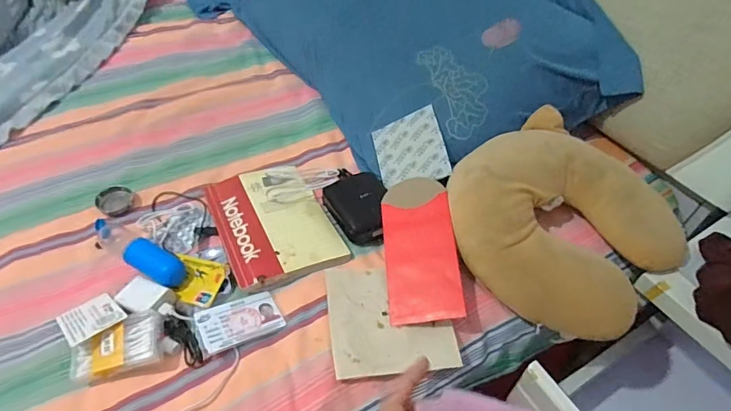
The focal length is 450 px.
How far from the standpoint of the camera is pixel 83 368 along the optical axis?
0.440 m

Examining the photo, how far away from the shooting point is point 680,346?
66.6 centimetres

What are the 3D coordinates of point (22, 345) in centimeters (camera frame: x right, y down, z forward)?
(-35.9, 14.6, 46.8)

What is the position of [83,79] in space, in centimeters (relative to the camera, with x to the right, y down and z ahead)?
(-50.8, -22.7, 80.6)

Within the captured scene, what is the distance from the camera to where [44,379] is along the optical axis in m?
0.443

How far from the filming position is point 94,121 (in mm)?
741

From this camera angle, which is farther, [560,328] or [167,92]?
[167,92]

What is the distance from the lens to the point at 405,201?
1.909 feet

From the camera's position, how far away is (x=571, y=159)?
0.606 metres

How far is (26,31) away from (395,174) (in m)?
0.793

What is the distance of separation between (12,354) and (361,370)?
358 mm

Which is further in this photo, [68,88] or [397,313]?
[68,88]

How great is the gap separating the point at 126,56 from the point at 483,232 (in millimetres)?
765

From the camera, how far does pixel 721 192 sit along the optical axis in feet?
2.079

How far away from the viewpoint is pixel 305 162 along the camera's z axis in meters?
0.698

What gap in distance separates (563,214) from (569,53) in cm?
24.3

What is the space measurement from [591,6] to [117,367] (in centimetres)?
78.6

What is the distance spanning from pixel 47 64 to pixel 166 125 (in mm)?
260

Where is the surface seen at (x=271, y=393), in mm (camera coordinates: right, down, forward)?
(-95, 190, 450)

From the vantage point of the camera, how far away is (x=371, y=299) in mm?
526

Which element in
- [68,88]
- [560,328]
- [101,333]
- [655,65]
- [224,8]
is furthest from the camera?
[224,8]

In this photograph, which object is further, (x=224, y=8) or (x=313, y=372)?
(x=224, y=8)

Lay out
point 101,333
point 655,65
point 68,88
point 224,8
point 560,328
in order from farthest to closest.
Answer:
1. point 224,8
2. point 68,88
3. point 655,65
4. point 560,328
5. point 101,333
